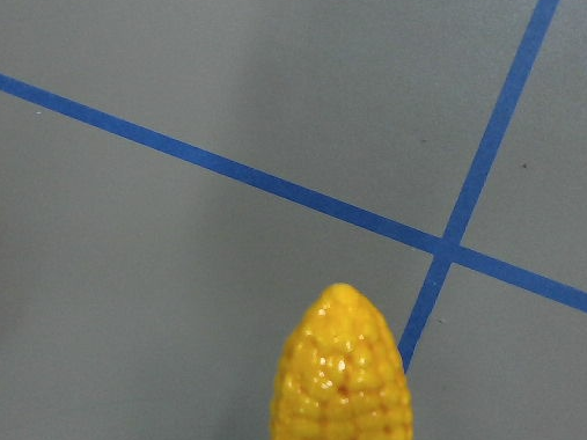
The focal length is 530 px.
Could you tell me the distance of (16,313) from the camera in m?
0.350

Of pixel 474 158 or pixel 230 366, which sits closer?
pixel 474 158

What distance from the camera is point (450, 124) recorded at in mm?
290

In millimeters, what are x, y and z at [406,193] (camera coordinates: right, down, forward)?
(63, -15, 298)

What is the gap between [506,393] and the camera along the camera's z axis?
0.980 ft

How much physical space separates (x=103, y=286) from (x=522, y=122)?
26.5 cm

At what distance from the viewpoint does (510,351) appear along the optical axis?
0.296m

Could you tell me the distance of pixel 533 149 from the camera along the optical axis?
11.19 inches

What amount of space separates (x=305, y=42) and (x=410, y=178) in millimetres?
98

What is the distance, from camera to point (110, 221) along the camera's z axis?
33.2 centimetres

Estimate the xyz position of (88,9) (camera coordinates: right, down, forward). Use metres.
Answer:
(-0.125, -0.129, 0.322)

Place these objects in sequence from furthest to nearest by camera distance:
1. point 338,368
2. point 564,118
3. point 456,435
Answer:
point 456,435 → point 564,118 → point 338,368

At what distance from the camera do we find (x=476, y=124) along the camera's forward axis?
0.288m

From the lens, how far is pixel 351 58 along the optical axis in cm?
29.7

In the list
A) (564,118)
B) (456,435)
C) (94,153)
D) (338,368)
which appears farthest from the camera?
(94,153)

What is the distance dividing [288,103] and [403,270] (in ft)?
0.378

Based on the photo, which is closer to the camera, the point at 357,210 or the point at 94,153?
the point at 357,210

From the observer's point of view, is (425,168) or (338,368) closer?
(338,368)

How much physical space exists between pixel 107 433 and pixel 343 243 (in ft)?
0.646

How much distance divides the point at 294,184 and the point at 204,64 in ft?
0.292

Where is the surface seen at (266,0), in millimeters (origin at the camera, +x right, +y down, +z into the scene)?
(-15, -126, 302)

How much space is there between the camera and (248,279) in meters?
0.320

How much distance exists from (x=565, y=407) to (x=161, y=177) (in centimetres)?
26.3
